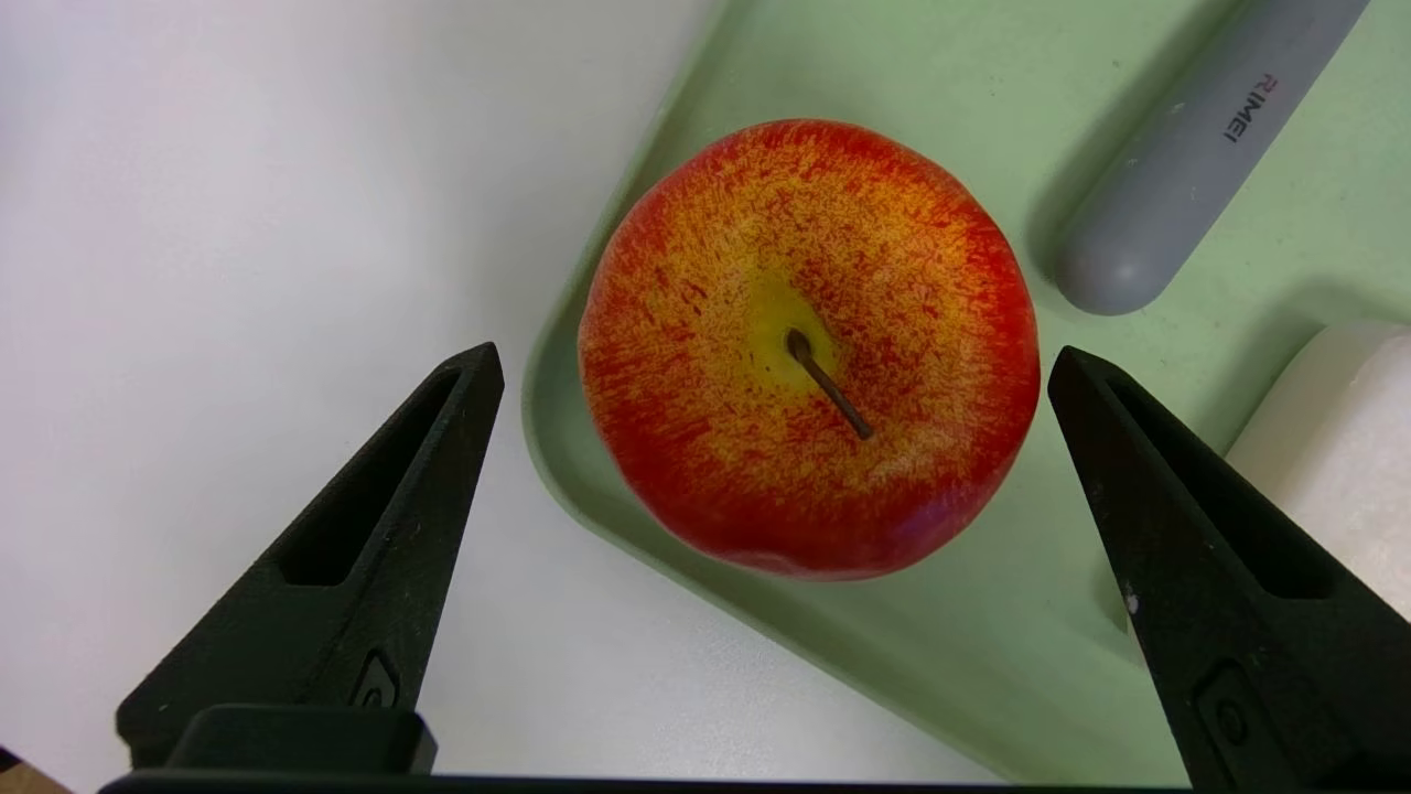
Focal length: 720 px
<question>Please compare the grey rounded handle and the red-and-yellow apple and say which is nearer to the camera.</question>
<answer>red-and-yellow apple</answer>
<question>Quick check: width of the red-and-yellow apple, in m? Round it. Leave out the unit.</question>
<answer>0.07</answer>
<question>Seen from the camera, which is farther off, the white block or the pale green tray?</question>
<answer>pale green tray</answer>
